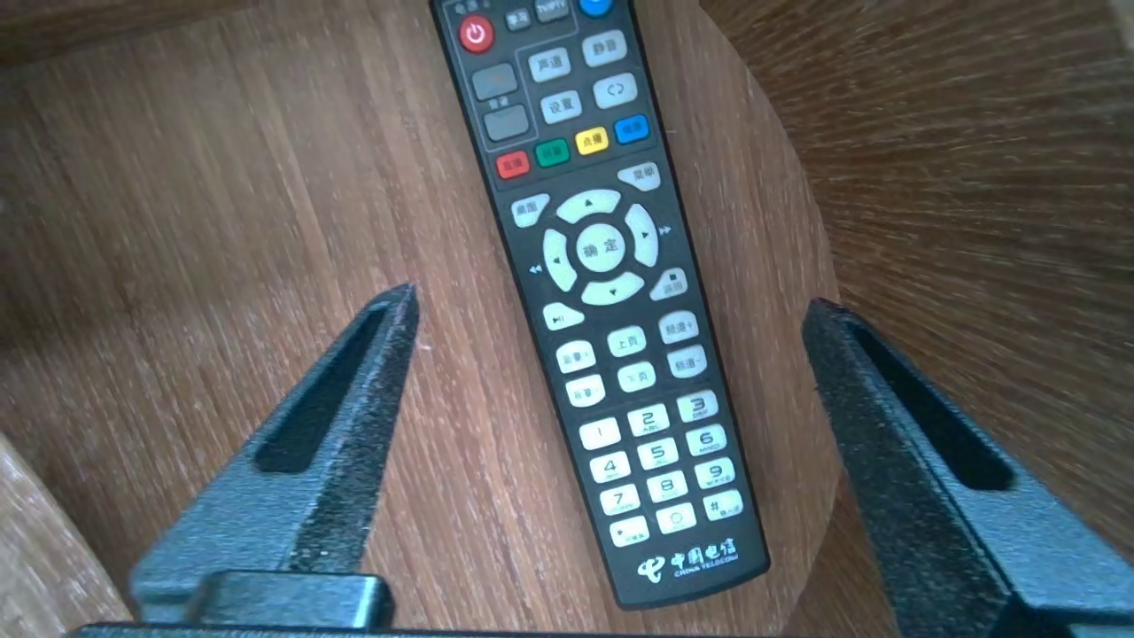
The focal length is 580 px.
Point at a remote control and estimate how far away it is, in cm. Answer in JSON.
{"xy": [545, 56], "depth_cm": 14.7}
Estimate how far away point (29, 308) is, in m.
0.171
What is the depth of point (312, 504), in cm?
7.1
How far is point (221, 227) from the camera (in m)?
0.169
